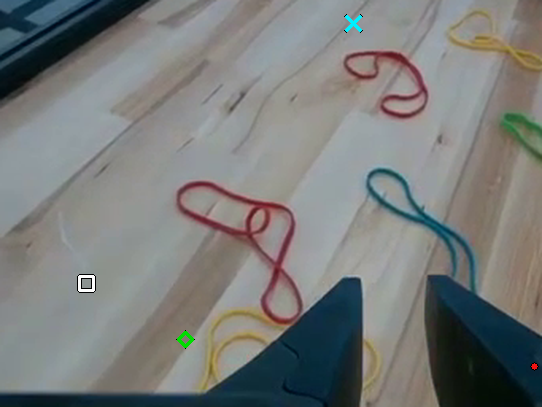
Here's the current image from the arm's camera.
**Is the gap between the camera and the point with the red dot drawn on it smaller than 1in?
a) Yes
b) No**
b)

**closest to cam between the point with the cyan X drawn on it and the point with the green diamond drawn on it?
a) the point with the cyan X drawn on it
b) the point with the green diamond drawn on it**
b)

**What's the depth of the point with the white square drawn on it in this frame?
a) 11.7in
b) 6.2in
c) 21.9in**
a)

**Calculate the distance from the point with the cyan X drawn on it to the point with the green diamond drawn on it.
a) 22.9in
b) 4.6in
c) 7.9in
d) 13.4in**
d)

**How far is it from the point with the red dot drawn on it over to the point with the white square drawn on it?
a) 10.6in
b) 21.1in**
a)

